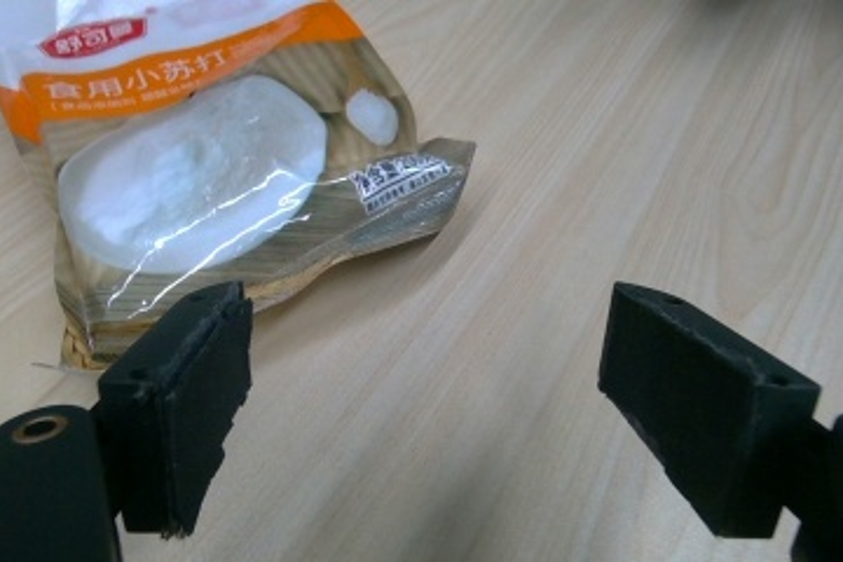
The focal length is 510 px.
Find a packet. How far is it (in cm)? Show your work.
Pixel: (211, 122)
Edges: (35, 182), (389, 75)
Apparent size = sqrt((389 - 35)^2 + (182 - 75)^2) = 370 px
Actual size ≈ 13.5 cm
Distance from the camera = focal length * actual size / apparent size = 510 * 13.5 / 370 = 18.6 cm
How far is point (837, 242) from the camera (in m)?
0.17
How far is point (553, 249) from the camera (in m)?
0.18
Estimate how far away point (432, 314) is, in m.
0.16
